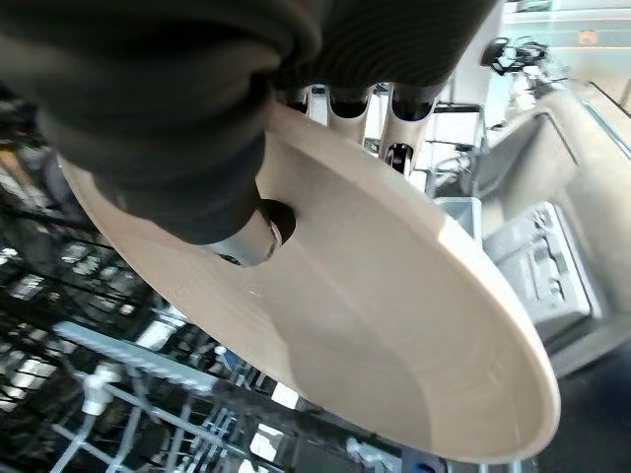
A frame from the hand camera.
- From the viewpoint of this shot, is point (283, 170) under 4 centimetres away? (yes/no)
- No.
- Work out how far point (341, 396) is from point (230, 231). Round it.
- 17 centimetres.
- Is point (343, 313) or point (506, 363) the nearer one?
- Point (506, 363).
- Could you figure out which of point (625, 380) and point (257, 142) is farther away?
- Point (625, 380).
